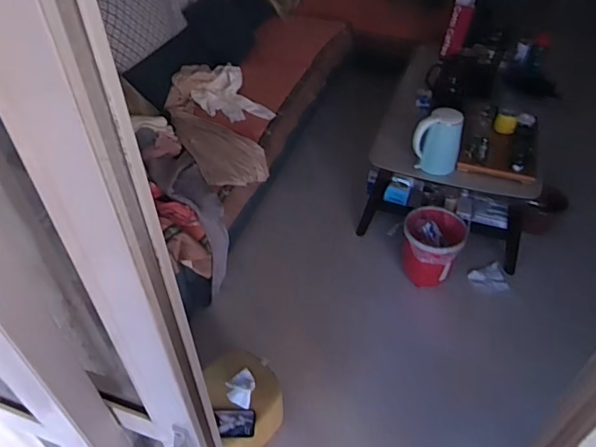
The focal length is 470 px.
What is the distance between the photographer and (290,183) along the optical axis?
7.820 feet

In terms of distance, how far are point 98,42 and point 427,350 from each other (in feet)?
6.234

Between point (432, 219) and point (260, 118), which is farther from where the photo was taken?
point (260, 118)

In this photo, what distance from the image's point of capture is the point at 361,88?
8.590 ft

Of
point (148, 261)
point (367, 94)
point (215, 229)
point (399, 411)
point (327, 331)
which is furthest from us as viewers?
point (367, 94)

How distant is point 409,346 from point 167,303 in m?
1.735

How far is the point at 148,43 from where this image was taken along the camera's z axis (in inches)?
92.34

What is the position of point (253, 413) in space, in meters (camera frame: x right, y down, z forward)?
(-0.128, 0.539, 1.349)

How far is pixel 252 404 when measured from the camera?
136.6 centimetres

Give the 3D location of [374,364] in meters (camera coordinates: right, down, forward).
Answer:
(0.333, 0.618, 2.103)

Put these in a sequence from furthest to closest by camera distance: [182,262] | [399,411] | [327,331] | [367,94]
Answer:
[367,94] > [327,331] > [399,411] > [182,262]

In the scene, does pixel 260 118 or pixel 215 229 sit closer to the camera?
pixel 215 229

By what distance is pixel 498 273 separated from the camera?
1.998 meters

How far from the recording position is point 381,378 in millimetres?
2068

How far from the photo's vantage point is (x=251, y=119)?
2.297 metres

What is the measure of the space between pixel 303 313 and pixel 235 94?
3.742ft

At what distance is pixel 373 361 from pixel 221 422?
93.8 centimetres

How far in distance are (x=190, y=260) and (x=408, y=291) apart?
95.8 cm

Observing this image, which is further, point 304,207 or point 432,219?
point 304,207

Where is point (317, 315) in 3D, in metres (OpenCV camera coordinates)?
(0.095, 0.446, 2.300)

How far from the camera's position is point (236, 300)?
2.441m

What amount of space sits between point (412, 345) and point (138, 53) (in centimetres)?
187.7

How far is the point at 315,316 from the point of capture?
2.306 m
